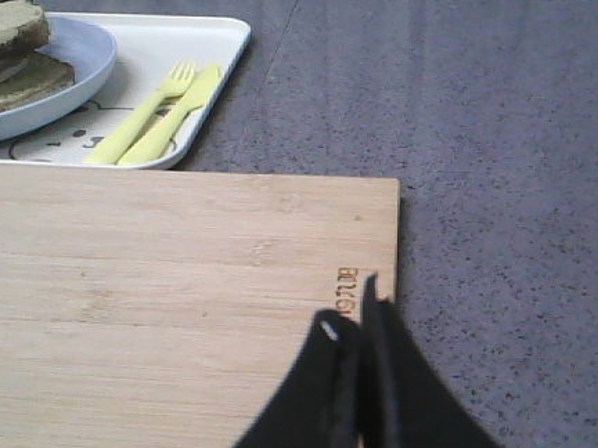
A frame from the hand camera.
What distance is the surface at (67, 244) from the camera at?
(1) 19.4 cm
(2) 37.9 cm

2

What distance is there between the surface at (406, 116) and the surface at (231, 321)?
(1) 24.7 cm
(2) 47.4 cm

1

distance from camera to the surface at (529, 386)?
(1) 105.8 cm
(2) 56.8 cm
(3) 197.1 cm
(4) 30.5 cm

4

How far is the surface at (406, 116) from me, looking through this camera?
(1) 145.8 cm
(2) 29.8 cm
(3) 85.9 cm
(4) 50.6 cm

4

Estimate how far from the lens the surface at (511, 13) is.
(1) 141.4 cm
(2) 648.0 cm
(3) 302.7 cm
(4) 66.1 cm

4

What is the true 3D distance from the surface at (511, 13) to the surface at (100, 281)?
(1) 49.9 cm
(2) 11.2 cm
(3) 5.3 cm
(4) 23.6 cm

1

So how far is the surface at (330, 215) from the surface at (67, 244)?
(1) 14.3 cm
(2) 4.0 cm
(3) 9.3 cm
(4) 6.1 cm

1

